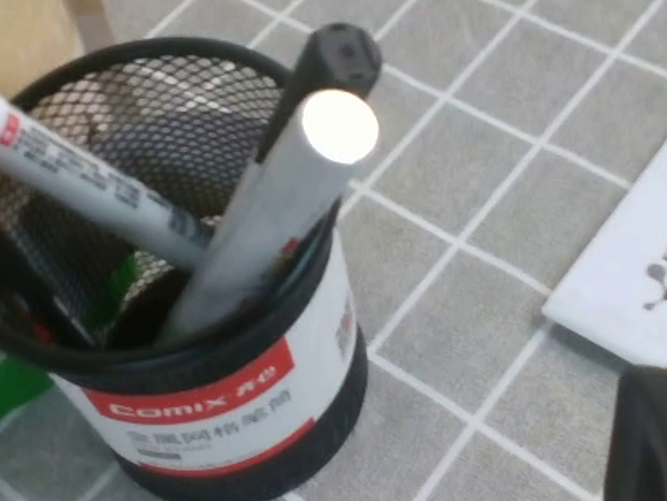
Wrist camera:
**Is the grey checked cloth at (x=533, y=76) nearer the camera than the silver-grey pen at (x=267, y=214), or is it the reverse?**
silver-grey pen

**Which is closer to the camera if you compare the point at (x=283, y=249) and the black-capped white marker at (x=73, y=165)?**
point at (x=283, y=249)

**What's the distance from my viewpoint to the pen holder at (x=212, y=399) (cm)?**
22.1

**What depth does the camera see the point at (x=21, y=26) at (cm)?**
24.3

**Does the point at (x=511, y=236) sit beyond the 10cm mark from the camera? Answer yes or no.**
yes

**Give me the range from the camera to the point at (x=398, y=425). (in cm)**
28.5

